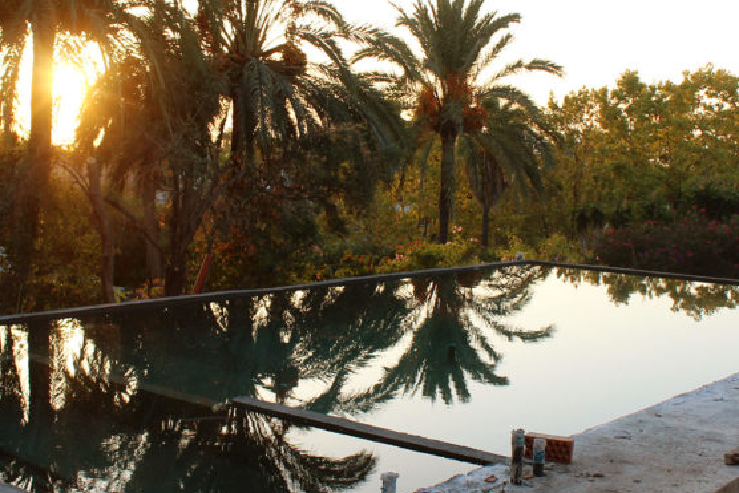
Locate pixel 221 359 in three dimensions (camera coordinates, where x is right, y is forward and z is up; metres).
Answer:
(-1.16, 7.45, -0.88)

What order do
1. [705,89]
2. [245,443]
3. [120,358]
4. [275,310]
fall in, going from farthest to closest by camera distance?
[705,89] > [275,310] > [120,358] > [245,443]

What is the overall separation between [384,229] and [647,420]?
15689 mm

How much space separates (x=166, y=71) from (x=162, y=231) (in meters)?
6.56

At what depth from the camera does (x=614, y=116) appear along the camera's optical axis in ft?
115

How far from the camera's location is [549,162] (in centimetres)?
1843

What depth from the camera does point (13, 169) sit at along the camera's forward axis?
11574 mm

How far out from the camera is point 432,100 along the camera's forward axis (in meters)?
17.7

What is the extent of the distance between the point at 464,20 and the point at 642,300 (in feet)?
24.8

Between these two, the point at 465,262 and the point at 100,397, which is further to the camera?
the point at 465,262

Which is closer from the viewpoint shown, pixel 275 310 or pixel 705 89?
pixel 275 310

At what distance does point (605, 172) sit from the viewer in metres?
28.5

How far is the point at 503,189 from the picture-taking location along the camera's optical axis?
20528 millimetres

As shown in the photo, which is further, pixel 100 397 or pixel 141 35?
pixel 141 35

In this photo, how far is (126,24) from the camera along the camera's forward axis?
10864mm

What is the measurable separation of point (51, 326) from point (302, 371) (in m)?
2.62

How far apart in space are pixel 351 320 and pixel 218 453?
183 inches

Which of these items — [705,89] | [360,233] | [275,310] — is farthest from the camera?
[705,89]

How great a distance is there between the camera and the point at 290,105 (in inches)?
493

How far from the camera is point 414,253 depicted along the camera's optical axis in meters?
16.5

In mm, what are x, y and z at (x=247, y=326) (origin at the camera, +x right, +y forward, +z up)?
(-1149, 8967, -750)

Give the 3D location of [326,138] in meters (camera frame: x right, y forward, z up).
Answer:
(-0.61, 13.26, 1.51)

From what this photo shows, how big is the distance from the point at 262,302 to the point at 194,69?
362 centimetres
